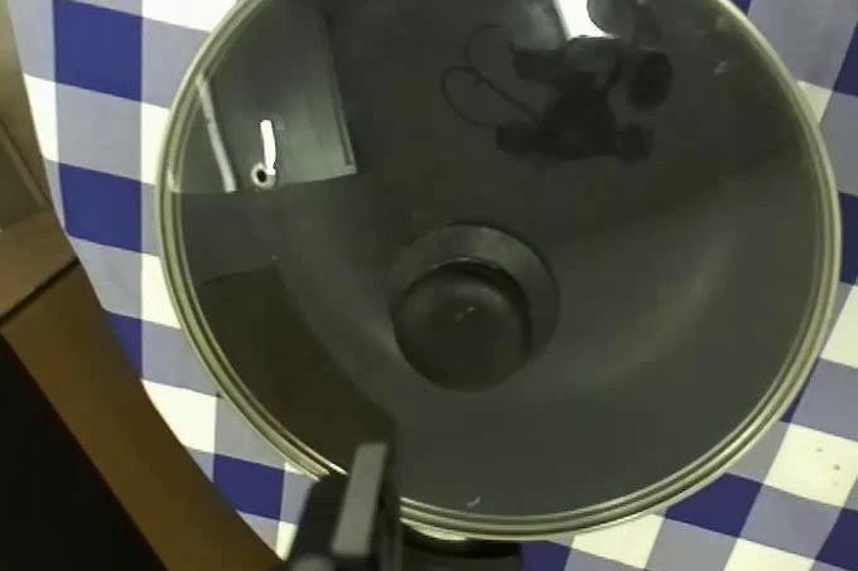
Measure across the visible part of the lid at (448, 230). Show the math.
Physical span ≈ 24.2 cm
Opposite edges: (159, 230), (839, 230)
Span in pixels = 839 − 159 = 680 px
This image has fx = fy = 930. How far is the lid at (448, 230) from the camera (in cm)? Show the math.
Distance = focal length × physical span ÷ span in pixels = 930 × 24.2 ÷ 680 = 33.1 cm
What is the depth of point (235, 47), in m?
0.308
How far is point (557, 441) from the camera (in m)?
0.369
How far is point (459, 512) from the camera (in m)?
0.390
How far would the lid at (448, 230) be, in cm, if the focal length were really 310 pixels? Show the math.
Distance = focal length × physical span ÷ span in pixels = 310 × 24.2 ÷ 680 = 11.0 cm
